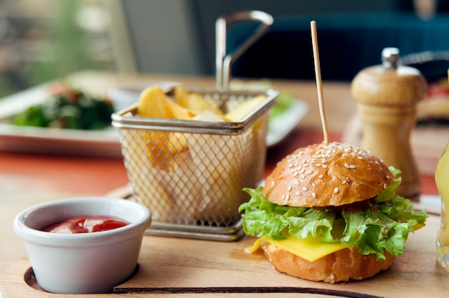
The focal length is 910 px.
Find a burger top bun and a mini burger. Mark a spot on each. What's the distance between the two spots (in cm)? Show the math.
Burger top bun: at (326, 176), depth ≈ 54.8 cm
Mini burger: at (331, 213), depth ≈ 55.4 cm
Difference across the image ≈ 2.3 cm
Depth difference = 55.4 − 54.8 = 0.6 cm
Distance = √(difference across the image² + depth difference²) = √(2.3² + 0.6²) = 2.4 cm
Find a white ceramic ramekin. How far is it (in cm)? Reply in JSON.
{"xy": [82, 248], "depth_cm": 52.9}
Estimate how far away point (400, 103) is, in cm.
64.1
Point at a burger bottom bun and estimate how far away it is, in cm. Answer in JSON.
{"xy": [328, 265], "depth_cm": 54.1}
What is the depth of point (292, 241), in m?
0.554
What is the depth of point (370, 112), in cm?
66.1
